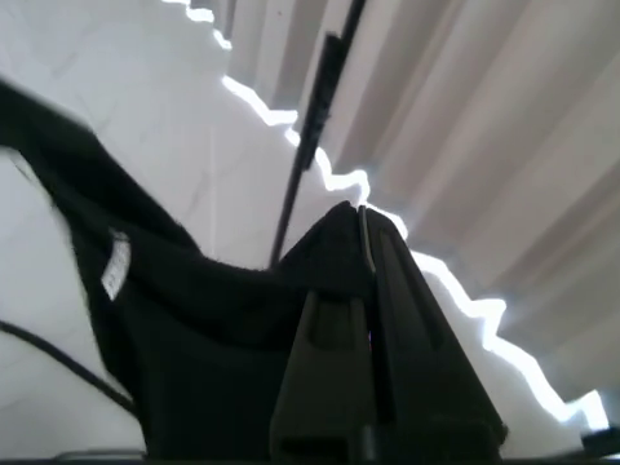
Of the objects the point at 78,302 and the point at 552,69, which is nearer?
the point at 552,69

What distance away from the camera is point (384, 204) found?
1.44m

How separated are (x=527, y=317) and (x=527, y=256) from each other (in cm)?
17.4

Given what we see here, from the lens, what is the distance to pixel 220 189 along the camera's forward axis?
1.38 m

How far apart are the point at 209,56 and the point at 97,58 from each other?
1.381ft

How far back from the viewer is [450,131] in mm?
1128

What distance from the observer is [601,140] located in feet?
2.75

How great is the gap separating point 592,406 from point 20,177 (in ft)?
5.68

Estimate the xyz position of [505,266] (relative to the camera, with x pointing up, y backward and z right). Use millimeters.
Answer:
(-92, -1107, 530)

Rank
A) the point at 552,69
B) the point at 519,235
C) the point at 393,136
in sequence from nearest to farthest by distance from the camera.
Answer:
the point at 552,69, the point at 519,235, the point at 393,136

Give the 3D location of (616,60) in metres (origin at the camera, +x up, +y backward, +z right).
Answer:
(0.331, -0.769, 0.589)

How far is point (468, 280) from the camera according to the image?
1226 millimetres

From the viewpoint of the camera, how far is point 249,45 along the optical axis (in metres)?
1.58

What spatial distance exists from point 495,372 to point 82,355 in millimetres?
1098

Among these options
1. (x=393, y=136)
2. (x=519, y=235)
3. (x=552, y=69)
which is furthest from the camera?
(x=393, y=136)

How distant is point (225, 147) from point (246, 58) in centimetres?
41.1

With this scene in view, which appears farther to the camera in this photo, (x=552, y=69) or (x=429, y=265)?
(x=429, y=265)

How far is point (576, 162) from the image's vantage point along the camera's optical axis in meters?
0.89

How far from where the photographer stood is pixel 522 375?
118.8 centimetres

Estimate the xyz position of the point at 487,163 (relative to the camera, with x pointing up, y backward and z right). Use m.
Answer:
(0.179, -1.056, 0.459)

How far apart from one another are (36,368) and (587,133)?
1.31 meters

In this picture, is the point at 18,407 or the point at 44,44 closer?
the point at 18,407

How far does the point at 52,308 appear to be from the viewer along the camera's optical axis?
1.04 meters
